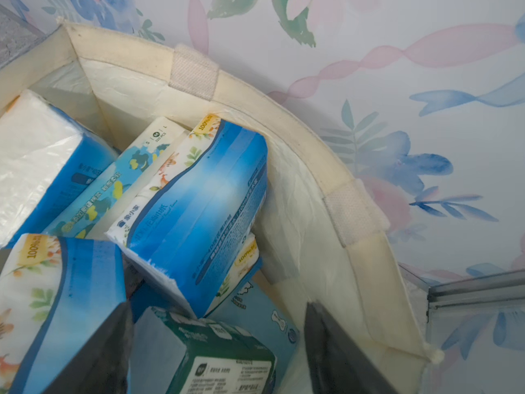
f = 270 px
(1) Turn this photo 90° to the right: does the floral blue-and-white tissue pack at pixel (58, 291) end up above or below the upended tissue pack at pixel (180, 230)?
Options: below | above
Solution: above
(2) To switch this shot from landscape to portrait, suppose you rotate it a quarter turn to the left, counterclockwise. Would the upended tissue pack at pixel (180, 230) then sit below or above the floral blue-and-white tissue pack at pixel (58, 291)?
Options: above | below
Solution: above
